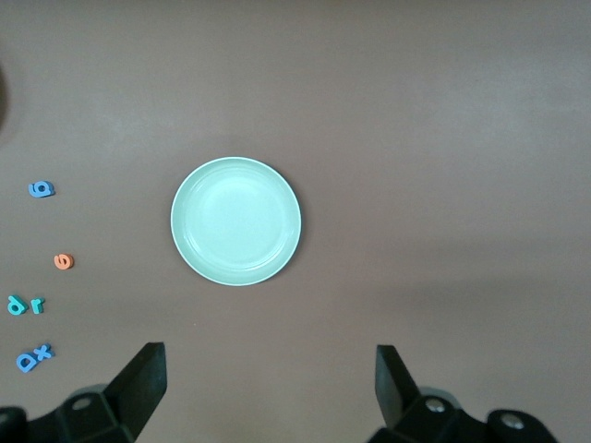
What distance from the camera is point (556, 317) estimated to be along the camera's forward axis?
0.58m

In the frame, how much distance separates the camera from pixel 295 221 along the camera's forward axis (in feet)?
1.80

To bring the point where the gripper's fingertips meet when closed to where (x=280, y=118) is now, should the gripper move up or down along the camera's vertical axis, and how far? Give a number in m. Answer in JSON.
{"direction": "up", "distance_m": 0.219}

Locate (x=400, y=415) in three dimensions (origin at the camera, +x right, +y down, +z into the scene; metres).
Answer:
(0.033, 0.062, 0.114)

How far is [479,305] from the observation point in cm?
58.1

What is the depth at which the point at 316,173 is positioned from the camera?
555 mm

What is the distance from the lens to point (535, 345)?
589 millimetres

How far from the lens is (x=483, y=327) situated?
586 millimetres

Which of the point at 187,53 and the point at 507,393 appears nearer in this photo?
the point at 187,53

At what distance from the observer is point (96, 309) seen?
1.953 feet

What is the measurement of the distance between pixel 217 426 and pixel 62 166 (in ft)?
1.67

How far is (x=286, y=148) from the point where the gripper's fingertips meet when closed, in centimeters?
42.4

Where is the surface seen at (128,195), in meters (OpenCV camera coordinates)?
(-0.269, -0.044, 0.566)

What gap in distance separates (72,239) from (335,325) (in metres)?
0.45

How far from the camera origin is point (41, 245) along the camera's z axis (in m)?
0.58

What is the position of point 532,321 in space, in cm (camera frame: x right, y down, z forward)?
(38.7, 16.3, 58.3)

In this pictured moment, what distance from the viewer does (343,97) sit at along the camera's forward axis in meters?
0.54

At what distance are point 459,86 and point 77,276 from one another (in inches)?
26.68

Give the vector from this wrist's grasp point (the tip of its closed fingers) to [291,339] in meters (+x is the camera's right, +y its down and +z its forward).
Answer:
(0.000, 0.134, 0.432)

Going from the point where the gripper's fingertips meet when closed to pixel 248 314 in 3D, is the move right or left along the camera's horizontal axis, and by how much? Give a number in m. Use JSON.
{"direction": "left", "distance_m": 0.070}

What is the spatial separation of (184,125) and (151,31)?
0.14m

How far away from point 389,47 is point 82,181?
517mm

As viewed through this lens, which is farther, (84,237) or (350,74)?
(84,237)

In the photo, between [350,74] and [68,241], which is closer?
[350,74]

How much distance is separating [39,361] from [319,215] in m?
0.54
